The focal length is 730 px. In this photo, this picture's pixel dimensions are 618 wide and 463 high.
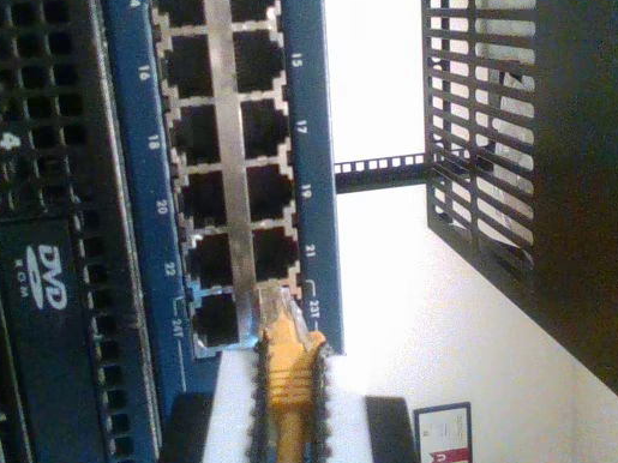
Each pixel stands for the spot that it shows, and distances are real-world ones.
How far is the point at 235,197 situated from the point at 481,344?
2895mm

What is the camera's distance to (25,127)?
0.444ft

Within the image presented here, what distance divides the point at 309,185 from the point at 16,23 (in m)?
0.066

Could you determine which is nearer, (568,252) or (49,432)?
(49,432)

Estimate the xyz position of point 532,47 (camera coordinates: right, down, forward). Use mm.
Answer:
(116, -96, 382)

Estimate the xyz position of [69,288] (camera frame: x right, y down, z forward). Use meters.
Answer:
(-0.048, 0.011, 0.146)

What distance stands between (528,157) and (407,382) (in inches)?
103.78

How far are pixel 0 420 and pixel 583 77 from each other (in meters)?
0.286

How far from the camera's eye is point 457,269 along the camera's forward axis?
2818 millimetres

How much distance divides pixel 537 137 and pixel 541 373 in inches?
110.00

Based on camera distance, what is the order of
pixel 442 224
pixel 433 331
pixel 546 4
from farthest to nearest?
pixel 433 331 > pixel 442 224 > pixel 546 4

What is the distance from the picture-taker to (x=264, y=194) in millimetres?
159

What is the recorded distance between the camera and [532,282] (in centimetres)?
41.6

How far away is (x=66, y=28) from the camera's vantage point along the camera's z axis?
0.133 meters

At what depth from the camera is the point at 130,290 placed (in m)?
0.150

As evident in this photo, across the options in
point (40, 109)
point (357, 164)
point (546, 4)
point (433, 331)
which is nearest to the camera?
point (40, 109)

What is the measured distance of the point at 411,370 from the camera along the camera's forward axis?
2.932 m

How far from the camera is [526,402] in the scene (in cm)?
301.2

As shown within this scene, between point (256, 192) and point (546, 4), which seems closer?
point (256, 192)

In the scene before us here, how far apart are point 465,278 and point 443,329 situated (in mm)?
222

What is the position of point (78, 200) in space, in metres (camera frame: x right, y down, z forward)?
(-0.045, -0.006, 0.142)

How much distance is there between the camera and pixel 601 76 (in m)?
0.323
